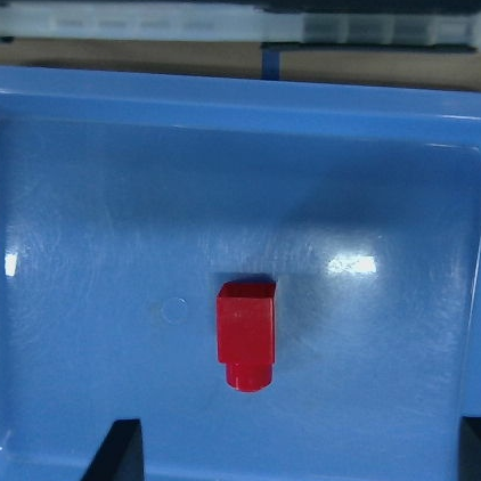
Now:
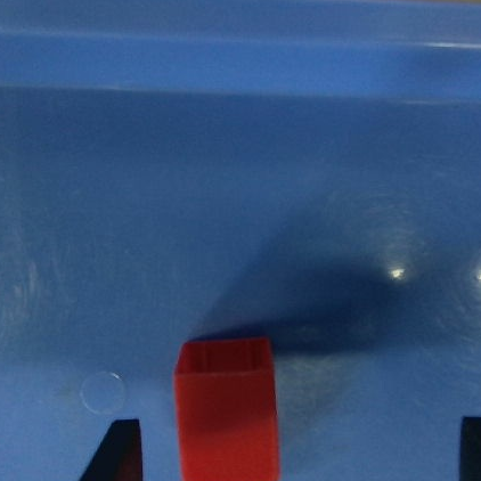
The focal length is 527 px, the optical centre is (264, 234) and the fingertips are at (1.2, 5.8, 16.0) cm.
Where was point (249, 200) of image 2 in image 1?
[269, 197]
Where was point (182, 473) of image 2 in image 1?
[218, 355]
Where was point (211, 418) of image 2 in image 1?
[236, 324]
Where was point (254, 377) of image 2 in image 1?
[264, 302]
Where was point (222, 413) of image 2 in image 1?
[243, 321]
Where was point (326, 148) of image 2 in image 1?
[320, 167]
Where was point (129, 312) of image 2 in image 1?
[192, 263]
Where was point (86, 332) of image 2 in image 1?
[166, 273]
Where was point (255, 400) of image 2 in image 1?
[263, 315]
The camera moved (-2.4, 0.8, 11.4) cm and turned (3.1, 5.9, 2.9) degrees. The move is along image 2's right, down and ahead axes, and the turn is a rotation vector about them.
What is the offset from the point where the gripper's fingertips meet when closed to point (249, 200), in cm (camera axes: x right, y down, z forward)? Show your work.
Match in image 1: (269, 197)
Lens distortion: small
Without the rotation = (269, 197) rotated by (-3.1, -5.9, -2.9) degrees = (213, 227)
Disparity in x = 213 - 249 = -36 px
Pixels from centre = 213 - 264 = -51 px
Depth = (focal length × move right - pixels from centre × move ahead) / disparity = (527 × (-2.4) - (-51) × 11.4) / (-36) = (-1264.8 - (-581.4)) / (-36) = -683.4 / (-36) = 19.0 cm
Right of the camera = (x - centre x) × depth / focal length = (249 - 264) × 19.0 / 527 = -0.5 cm
Down from the camera = (y - centre y) × depth / focal length = (200 - 234) × 19.0 / 527 = -1.2 cm
From the fingertips = (right, down, depth) - fingertips = (-0.5, -1.2, 19.0) - (1.2, 5.8, 16.0) = (-1.7, -7.0, 3.0) cm
Between the fingers? no
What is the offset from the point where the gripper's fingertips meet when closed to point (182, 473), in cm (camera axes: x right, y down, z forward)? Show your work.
Match in image 1: (218, 355)
Lens distortion: small
Without the rotation = (218, 355) rotated by (-3.1, -5.9, -2.9) degrees = (169, 391)
Disparity in y = 391 - 473 = -82 px
Pixels from centre = 391 - 234 = 157 px
Depth = (focal length × move down - pixels from centre × move ahead) / disparity = (527 × 0.8 - 157 × 11.4) / (-82) = (421.6 - 1789.8) / (-82) = -1368.2 / (-82) = 16.7 cm
Right of the camera = (x - centre x) × depth / focal length = (182 - 264) × 16.7 / 527 = -2.6 cm
Down from the camera = (y - centre y) × depth / focal length = (473 - 234) × 16.7 / 527 = 7.6 cm
From the fingertips = (right, down, depth) - fingertips = (-2.6, 7.6, 16.7) - (1.2, 5.8, 16.0) = (-3.8, 1.8, 0.7) cm
Between the fingers? maybe
